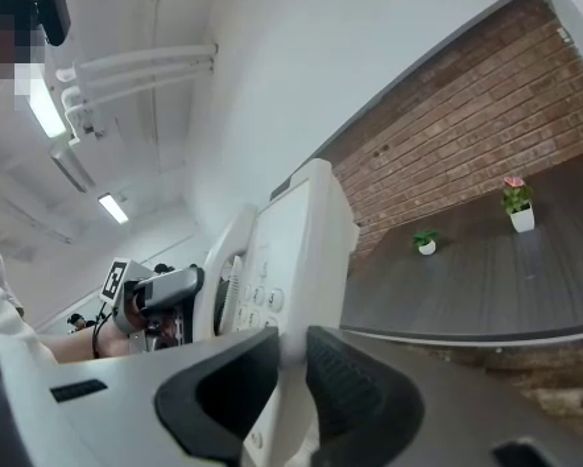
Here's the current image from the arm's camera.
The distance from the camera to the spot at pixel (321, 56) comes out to 83.3 centimeters.
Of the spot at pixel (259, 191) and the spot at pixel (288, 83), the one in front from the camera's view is the spot at pixel (288, 83).
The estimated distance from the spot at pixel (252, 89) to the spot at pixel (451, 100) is 129.3 centimeters.
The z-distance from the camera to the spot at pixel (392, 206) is 113.6 centimeters.
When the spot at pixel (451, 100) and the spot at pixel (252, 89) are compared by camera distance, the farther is the spot at pixel (252, 89).
